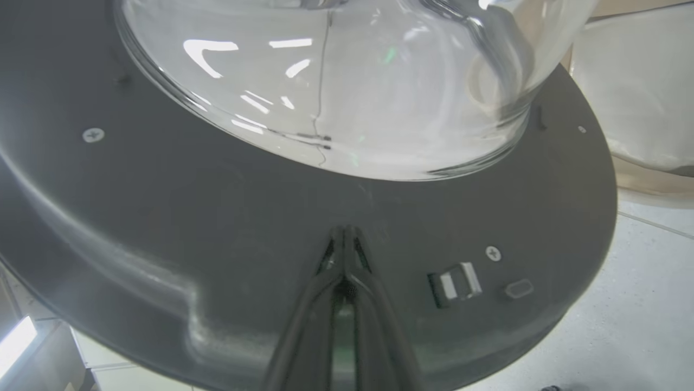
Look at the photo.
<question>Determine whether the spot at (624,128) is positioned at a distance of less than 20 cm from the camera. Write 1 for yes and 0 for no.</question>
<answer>0</answer>
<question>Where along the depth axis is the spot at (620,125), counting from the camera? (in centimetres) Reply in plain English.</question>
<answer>In this image, the depth of the spot at (620,125) is roughly 37.3 cm.</answer>
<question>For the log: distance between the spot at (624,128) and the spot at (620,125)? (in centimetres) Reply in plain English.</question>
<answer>Measured point to point, the spot at (624,128) and the spot at (620,125) are 0.7 cm apart.</answer>
